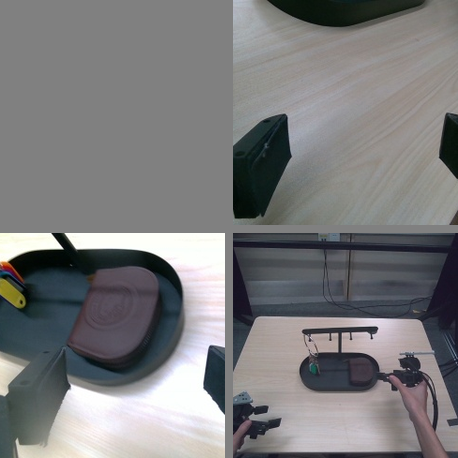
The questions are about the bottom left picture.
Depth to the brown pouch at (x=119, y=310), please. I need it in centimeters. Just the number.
21.0
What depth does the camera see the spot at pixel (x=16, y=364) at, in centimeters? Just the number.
26.5
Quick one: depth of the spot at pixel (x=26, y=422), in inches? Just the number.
2.8
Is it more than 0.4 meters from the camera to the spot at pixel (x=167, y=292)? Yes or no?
no
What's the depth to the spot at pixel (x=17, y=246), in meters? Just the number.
0.383
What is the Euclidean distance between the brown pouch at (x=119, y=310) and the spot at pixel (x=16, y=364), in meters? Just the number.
0.154
